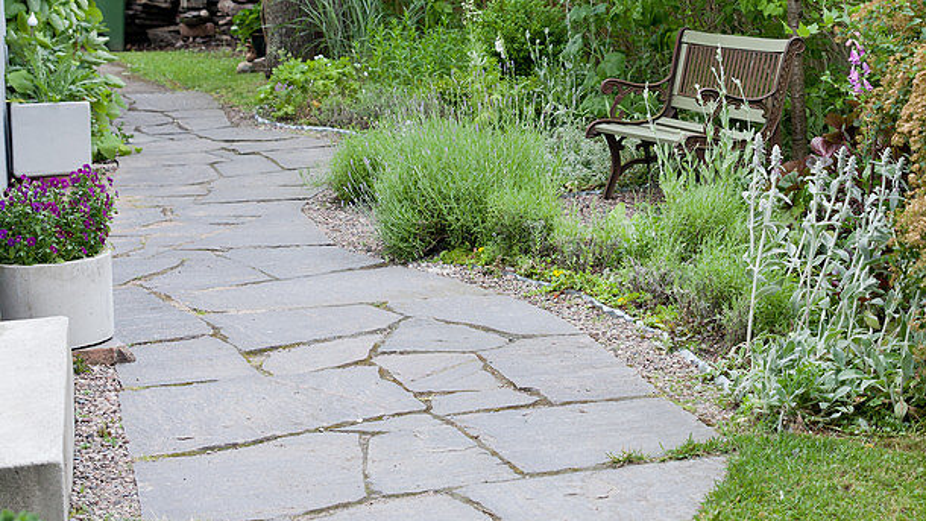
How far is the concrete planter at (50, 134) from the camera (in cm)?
459.0
